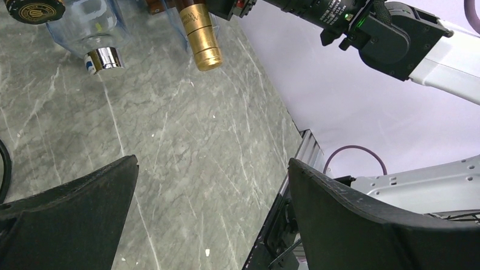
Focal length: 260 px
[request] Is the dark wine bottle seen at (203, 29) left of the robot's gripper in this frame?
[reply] Yes.
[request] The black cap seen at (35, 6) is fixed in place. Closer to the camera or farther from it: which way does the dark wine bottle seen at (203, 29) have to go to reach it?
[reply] Closer.
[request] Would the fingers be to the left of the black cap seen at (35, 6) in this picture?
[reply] No.
